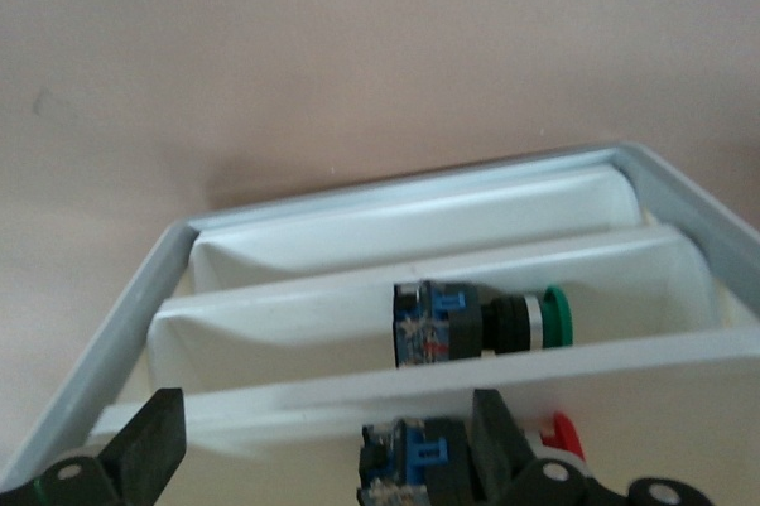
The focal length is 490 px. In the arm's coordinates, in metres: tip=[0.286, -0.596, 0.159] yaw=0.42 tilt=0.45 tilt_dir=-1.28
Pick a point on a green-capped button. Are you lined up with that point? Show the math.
Green-capped button: pixel (482, 322)
Spot straight below the gripper: (333, 387)
Error right in the picture ≈ 0.061 m
Error up in the picture ≈ -0.006 m, after correcting for the viewing angle (in raw pixels, the point is above the landing spot)
Picture right, in the arm's axes = (cos(yaw), sin(yaw)) = (cos(0.42), sin(0.42)) = (0.913, 0.408)
Picture up, in the arm's axes = (-sin(yaw), cos(yaw)) = (-0.408, 0.913)
Move = error right * picture right + error up * picture up = 0.061 * (0.913, 0.408) + (-0.006) * (-0.408, 0.913) = (0.058, 0.019) m
Goal = tip + move = (0.286, -0.596) + (0.058, 0.019) = (0.344, -0.577) m
Length of the move = sqrt(0.058^2 + 0.019^2) = 0.061 m
Lined up (within 0.02 m)? 0.061 >= 0.02, so no
